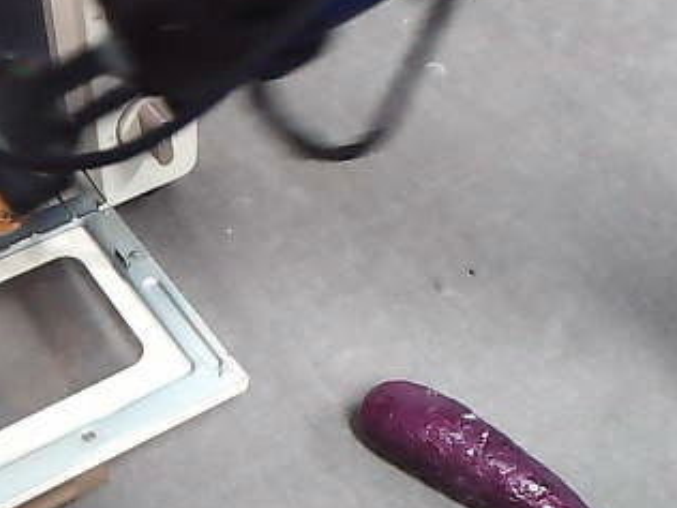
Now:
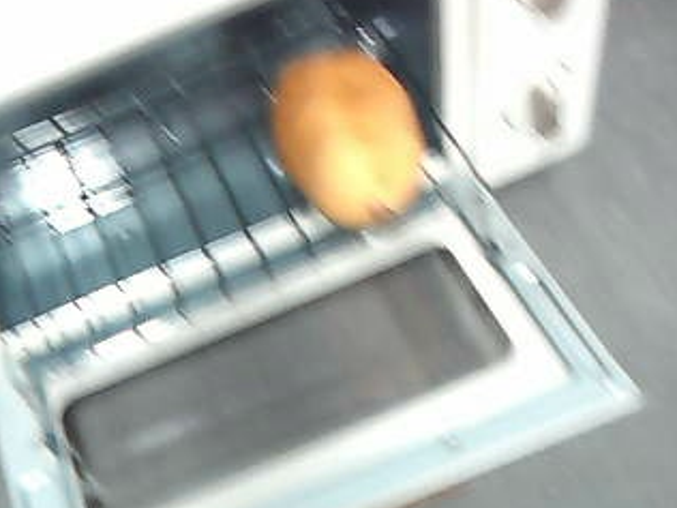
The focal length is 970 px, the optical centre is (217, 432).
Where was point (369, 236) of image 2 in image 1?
[1, 247]
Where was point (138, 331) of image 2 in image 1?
out of view
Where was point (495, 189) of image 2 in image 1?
[117, 204]
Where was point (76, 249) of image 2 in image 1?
out of view
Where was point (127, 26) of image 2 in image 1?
out of view
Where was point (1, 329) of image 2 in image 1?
out of view
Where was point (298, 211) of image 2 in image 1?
out of view
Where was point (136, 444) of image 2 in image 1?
out of view
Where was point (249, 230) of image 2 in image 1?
out of view
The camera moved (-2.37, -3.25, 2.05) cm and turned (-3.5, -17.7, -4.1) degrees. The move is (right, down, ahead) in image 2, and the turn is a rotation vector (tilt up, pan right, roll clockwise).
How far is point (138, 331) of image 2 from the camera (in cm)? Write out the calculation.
Match in image 1: out of view, so can't triangulate
Depth by eye: about 53.5 cm
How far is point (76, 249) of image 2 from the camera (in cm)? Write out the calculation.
Match in image 1: out of view, so can't triangulate
Depth by eye: about 56.7 cm
